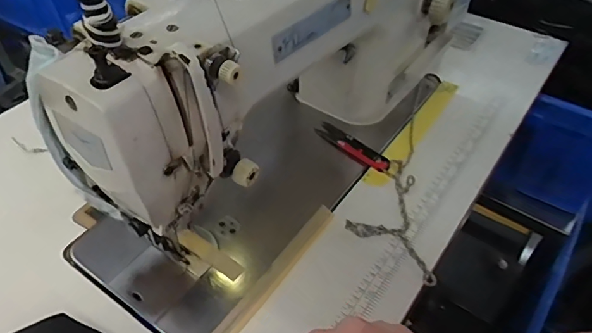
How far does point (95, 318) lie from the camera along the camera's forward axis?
0.407 meters

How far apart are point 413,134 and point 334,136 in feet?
0.329

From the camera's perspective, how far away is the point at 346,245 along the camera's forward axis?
0.463 meters

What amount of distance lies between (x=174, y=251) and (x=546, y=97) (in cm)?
62.0

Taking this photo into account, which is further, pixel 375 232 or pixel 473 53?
pixel 473 53

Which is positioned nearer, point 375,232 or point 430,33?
point 375,232

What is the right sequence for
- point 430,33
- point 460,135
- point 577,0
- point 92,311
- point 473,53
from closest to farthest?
point 92,311 < point 460,135 < point 430,33 < point 473,53 < point 577,0

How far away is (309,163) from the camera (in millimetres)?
698

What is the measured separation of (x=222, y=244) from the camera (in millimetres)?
473

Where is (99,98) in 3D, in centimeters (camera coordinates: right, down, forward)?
(-11.1, -3.9, 26.7)

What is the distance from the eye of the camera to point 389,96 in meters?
0.606

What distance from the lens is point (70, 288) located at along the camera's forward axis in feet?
1.411

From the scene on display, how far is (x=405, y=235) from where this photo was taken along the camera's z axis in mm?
478

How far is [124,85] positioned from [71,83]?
0.099 feet

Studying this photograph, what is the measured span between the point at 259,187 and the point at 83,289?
0.201m

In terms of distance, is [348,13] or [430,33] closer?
[348,13]

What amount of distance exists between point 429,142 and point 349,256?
0.655 feet

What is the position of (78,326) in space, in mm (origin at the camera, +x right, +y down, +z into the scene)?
(-167, 123, 361)

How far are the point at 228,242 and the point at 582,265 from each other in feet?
2.953

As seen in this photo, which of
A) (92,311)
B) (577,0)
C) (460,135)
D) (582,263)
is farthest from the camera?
(582,263)

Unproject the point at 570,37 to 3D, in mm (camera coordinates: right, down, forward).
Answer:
(475, -222, 812)

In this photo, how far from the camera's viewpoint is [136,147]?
0.939 feet

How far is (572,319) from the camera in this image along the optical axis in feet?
3.319
